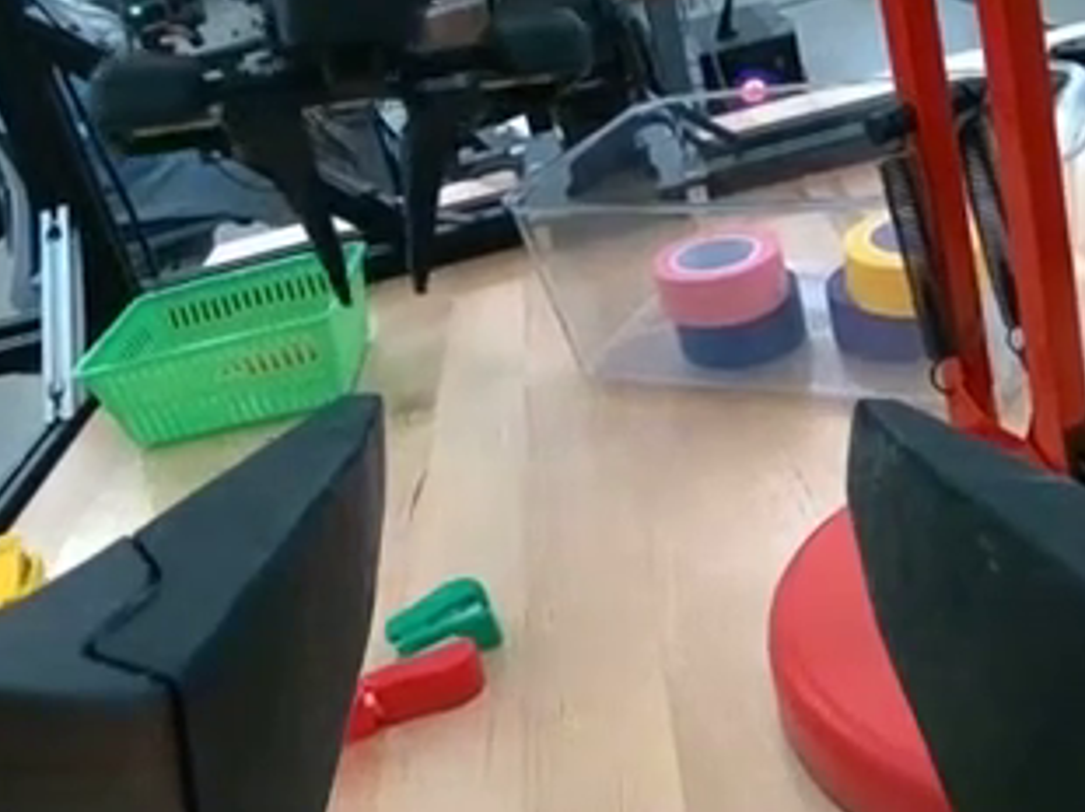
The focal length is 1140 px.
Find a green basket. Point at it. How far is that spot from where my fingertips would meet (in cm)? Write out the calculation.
Where the fingertips would meet: pixel (630, 447), depth ~ 10.9 cm
Green basket: pixel (232, 348), depth ~ 59.7 cm
Ahead = object depth - fingertip depth = 59.7 - 10.9 = 48.8 cm
Right of the fingertips ~ -16.2 cm
Down from the fingertips ~ 3.1 cm
Straight-line distance = sqrt(ahead**2 + right**2 + down**2) = sqrt(48.8**2 + (-16.2)**2 + 3.1**2) = 51.5 cm
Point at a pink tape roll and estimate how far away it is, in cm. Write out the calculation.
Location: (722, 274)
Edges: (658, 294), (780, 264)
Apparent size = sqrt((780 - 658)**2 + (294 - 264)**2) = 126 px
Physical size ~ 5.5 cm
Distance = focal length * physical size / apparent size = 1140 * 5.5 / 126 = 49.8 cm
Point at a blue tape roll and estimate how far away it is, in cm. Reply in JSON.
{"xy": [747, 344], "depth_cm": 49.9}
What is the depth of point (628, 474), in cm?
47.6
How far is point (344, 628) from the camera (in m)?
0.09
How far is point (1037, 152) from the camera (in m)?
0.25
